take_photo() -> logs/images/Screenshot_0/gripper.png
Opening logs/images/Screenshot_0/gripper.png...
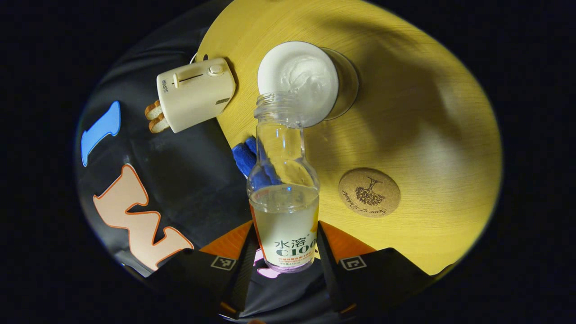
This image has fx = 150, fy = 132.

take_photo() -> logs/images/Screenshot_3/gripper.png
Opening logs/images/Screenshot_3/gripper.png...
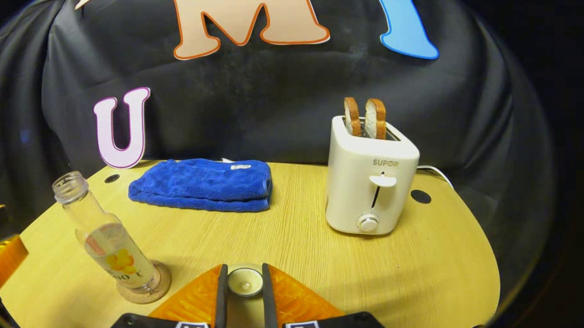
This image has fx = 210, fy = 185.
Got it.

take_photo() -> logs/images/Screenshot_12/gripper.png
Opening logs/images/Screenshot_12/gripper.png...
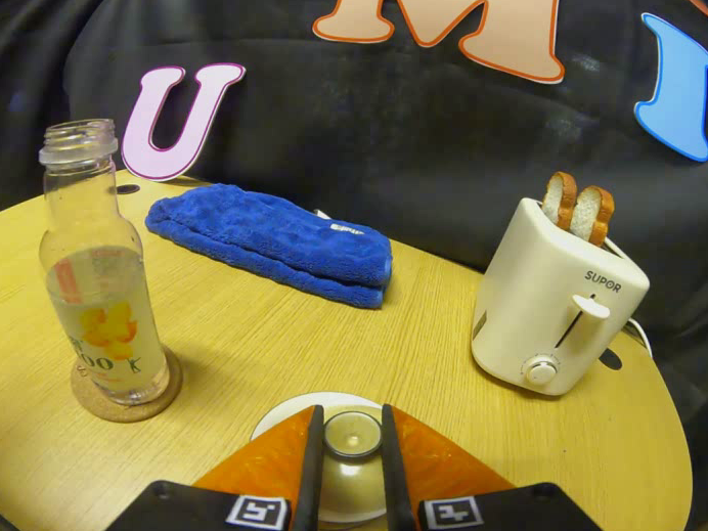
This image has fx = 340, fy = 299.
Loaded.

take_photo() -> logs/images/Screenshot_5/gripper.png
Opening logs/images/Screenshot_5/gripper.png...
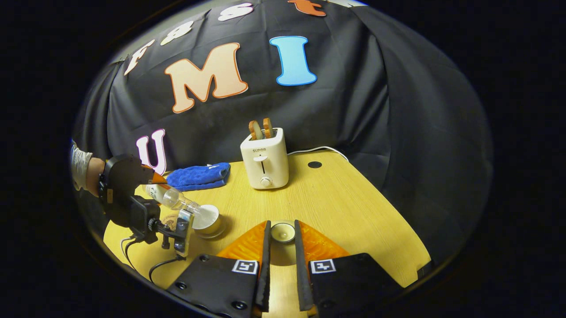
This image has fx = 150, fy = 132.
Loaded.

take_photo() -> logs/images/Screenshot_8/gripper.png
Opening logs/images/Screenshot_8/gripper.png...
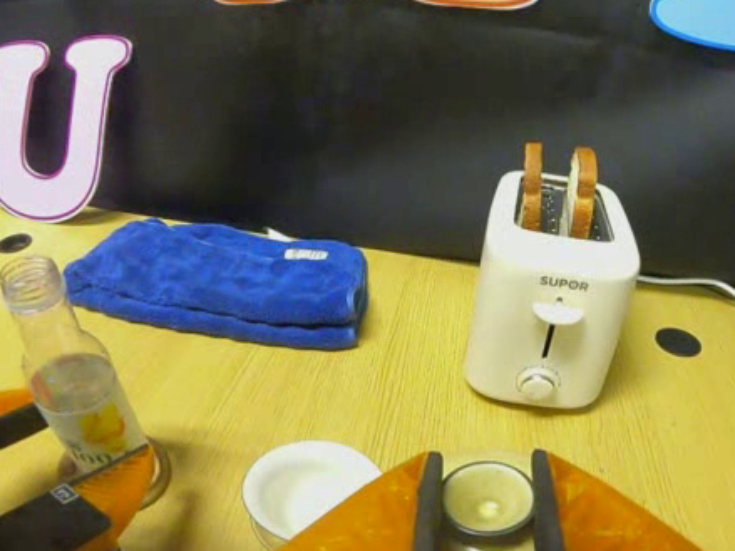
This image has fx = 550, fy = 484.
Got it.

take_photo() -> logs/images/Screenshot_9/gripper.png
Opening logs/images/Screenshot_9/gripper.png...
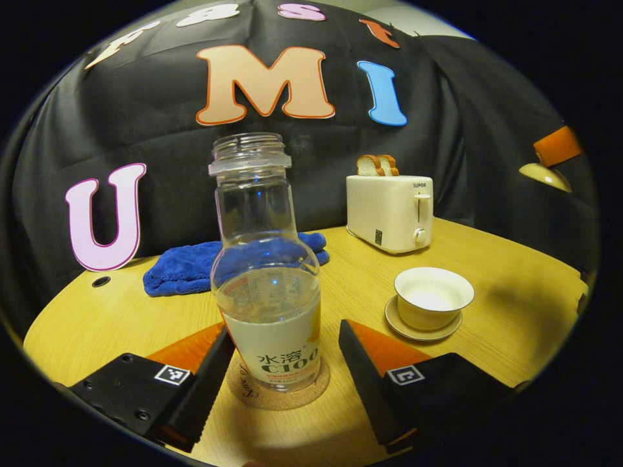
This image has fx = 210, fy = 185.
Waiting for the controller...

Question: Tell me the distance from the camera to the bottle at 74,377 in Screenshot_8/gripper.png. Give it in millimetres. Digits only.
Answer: 288

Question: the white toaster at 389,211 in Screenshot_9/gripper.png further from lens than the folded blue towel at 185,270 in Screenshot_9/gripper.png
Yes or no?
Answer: Yes.

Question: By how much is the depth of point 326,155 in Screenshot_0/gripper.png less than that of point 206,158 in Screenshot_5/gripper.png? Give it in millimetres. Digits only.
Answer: 492

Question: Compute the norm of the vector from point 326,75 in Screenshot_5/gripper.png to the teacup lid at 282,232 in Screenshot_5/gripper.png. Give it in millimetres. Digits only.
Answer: 620

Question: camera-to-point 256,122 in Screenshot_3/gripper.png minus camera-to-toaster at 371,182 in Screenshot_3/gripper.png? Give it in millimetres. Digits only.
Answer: 274

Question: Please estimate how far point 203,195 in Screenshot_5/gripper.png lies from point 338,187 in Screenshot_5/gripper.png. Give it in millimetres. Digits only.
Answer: 452

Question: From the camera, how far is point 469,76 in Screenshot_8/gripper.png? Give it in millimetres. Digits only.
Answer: 570

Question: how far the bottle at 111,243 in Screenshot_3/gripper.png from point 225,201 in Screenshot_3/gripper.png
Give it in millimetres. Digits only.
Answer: 258

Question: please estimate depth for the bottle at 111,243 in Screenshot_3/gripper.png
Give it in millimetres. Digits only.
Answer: 133

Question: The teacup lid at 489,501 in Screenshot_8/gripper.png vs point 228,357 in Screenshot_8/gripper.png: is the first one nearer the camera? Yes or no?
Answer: Yes.

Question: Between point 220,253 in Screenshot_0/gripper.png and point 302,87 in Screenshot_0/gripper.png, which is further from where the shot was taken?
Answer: point 302,87 in Screenshot_0/gripper.png

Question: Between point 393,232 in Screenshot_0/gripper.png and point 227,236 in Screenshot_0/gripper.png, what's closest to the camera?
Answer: point 227,236 in Screenshot_0/gripper.png

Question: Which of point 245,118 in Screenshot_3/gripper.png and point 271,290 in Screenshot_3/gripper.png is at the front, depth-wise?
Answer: point 271,290 in Screenshot_3/gripper.png

